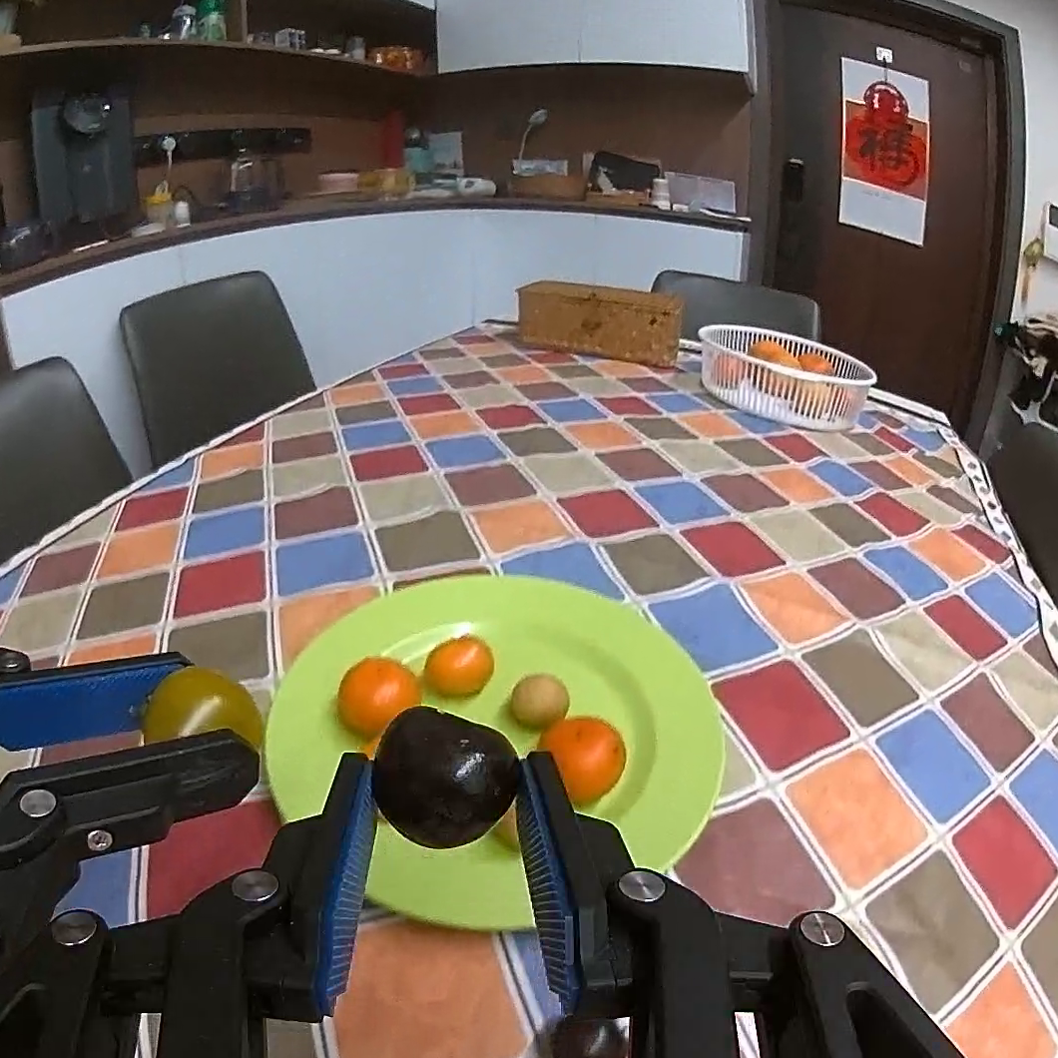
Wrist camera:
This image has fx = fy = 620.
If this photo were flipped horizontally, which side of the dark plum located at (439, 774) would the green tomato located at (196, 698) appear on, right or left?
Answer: right
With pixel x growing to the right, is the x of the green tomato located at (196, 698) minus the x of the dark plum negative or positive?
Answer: negative
